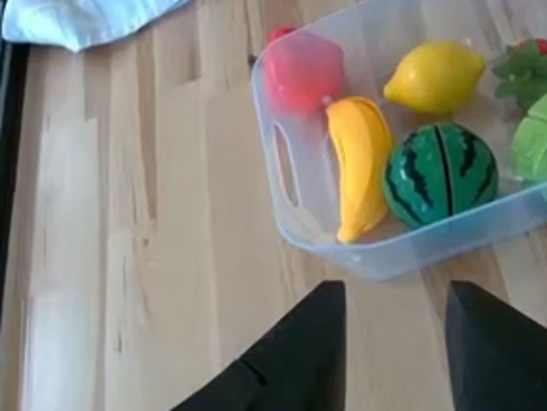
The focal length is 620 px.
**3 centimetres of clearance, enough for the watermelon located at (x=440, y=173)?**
No.

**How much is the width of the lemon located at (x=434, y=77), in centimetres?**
4.6

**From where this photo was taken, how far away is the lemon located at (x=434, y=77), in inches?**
14.1

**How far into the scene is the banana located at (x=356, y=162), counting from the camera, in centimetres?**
35.2

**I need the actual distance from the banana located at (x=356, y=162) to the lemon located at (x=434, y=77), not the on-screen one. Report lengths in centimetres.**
6.7

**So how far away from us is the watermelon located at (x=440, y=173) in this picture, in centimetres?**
32.6

